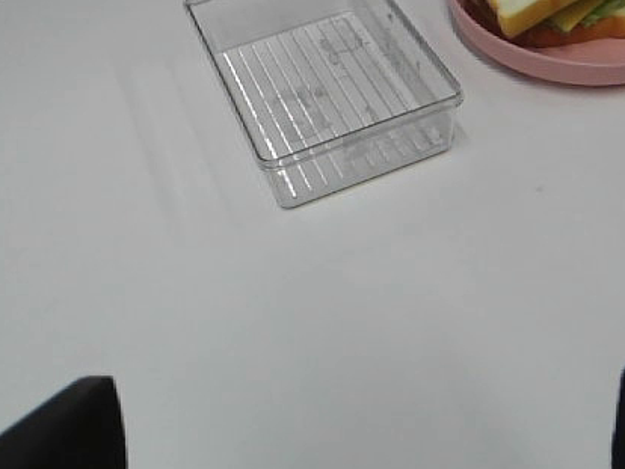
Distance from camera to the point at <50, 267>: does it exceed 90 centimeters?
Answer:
No.
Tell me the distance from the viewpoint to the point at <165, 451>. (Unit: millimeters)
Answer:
382 millimeters.
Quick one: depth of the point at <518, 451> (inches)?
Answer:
14.0 inches.
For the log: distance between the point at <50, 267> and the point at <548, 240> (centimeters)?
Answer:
29.9 centimeters.
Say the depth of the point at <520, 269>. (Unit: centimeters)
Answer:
42.1 centimeters.
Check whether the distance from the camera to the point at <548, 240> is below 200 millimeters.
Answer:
No.
